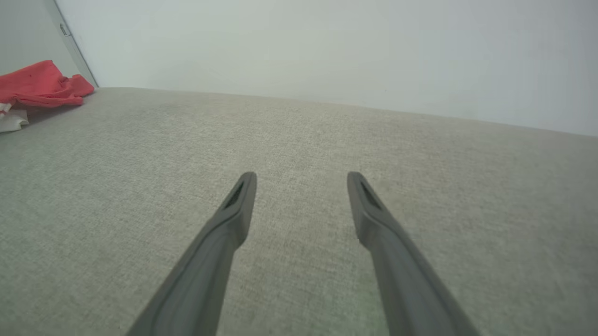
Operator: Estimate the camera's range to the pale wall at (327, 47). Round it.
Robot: 0.45 m
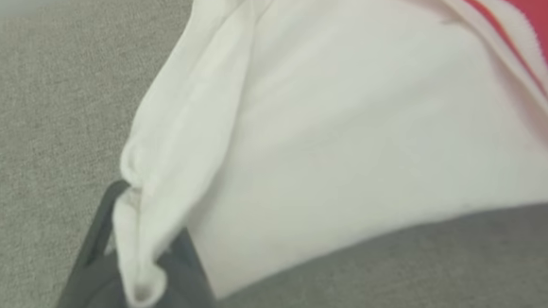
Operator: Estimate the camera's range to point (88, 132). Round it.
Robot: 0.20 m
